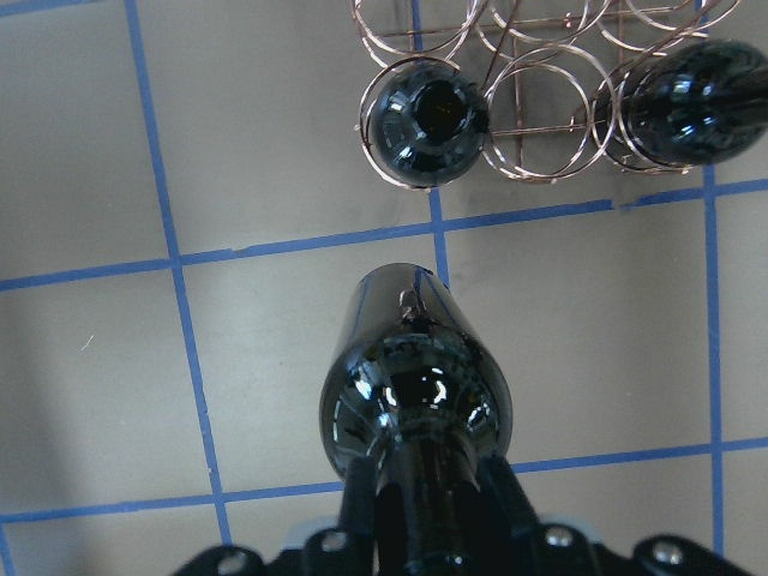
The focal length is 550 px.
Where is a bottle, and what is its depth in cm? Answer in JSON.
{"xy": [430, 113], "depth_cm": 23.9}
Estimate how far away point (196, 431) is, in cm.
54.3
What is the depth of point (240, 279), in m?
0.516
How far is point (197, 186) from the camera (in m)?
0.504
